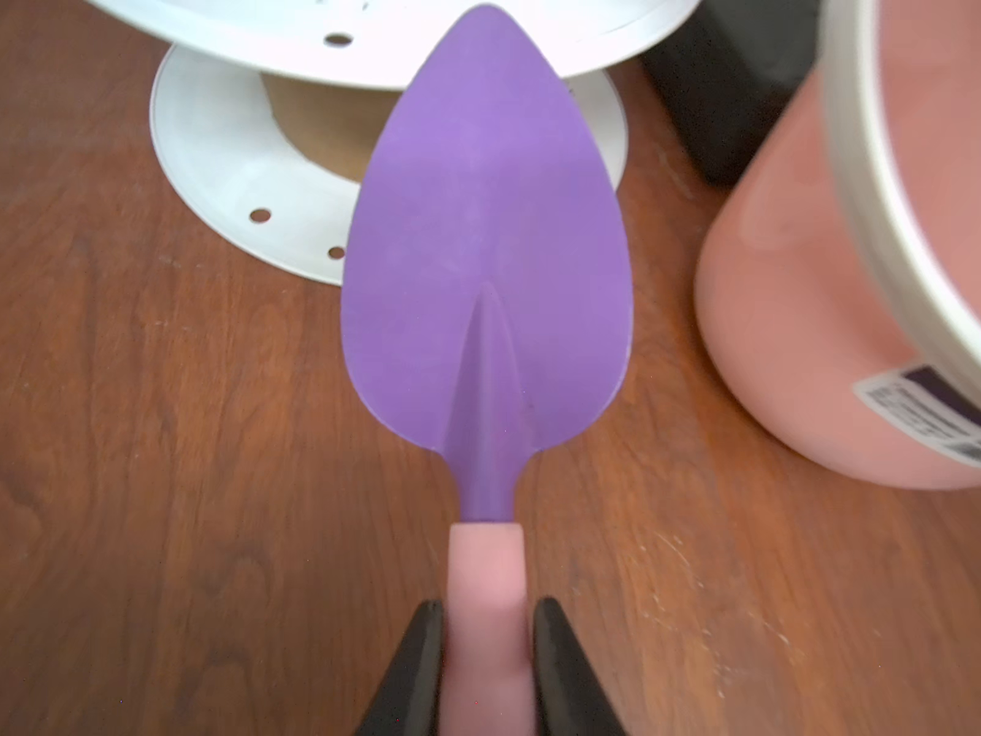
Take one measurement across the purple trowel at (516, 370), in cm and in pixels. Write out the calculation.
Actual span ≈ 7.4 cm
Opposite edges: (348, 370), (625, 370)
Span in the image = 625 - 348 = 277 px
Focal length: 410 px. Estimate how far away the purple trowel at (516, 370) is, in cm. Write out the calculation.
Depth = focal length × actual span / span in the image = 410 × 7.4 / 277 = 11.0 cm
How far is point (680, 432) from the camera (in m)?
0.202
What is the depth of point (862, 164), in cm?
10.1
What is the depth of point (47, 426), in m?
0.169
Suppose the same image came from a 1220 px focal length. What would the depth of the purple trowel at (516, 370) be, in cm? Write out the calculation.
Depth = focal length × actual span / span in the image = 1220 × 7.4 / 277 = 32.6 cm
